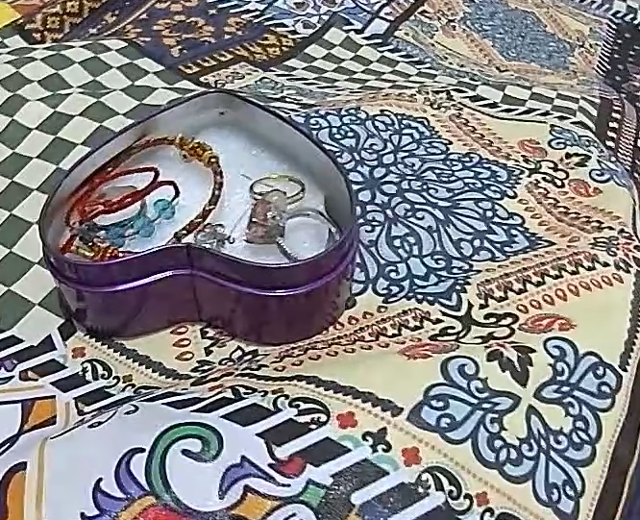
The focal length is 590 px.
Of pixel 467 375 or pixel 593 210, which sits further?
pixel 593 210

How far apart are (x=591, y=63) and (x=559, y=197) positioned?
38.1 cm

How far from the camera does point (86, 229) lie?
0.185 m

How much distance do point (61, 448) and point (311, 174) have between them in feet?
0.398

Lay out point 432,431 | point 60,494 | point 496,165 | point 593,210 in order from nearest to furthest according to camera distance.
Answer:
point 60,494 → point 432,431 → point 593,210 → point 496,165

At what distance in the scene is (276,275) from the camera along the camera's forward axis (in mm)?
167

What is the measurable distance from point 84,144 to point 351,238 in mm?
137

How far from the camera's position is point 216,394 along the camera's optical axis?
0.484ft

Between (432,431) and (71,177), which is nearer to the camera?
(432,431)

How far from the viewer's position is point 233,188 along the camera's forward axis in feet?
0.655

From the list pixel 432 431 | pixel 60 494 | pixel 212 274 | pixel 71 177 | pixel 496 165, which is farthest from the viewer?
pixel 496 165

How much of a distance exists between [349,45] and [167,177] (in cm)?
26.8

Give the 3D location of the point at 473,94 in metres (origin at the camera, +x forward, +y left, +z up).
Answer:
(0.325, -0.089, 0.097)

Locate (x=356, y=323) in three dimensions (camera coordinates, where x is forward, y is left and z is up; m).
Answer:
(0.189, -0.011, -0.020)

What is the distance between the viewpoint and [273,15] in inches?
16.54

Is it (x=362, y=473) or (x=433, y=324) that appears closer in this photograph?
(x=362, y=473)

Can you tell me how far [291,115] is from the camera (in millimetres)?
263

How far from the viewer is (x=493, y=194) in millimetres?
240

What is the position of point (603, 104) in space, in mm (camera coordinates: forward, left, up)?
(352, -187, 110)

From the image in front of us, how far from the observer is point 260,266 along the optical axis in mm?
166

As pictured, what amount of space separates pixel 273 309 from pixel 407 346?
0.041 meters

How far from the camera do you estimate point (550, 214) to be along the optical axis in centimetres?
23.5

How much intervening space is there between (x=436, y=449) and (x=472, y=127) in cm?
20.3
